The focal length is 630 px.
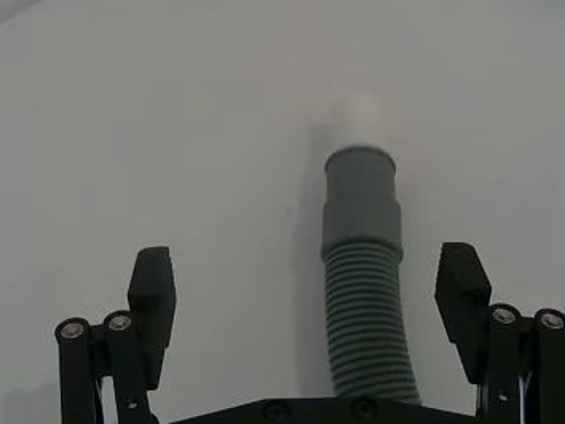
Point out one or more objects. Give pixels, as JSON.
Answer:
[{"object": "smooth cuff", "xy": [359, 193]}]

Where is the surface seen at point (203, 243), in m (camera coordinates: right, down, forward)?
(-0.028, 0.011, 0.221)

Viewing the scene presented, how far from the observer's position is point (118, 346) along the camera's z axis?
14.1 centimetres

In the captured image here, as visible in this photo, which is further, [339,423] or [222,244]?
[222,244]

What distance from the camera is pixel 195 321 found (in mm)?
207

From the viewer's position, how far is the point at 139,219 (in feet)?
0.75

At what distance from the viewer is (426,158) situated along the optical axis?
0.750 ft

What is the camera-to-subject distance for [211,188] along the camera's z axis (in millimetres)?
232

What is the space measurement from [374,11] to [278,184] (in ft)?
0.31

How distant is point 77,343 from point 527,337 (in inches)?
3.99

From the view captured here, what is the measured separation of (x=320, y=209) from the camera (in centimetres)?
22.6

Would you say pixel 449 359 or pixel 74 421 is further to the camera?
pixel 449 359

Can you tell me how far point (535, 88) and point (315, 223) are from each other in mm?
104

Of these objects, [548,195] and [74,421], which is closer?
[74,421]

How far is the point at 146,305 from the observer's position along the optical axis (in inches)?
5.97

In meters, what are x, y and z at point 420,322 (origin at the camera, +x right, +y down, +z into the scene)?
(0.044, 0.035, 0.199)

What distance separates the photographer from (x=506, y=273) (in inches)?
7.97

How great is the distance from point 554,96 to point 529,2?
5.4cm
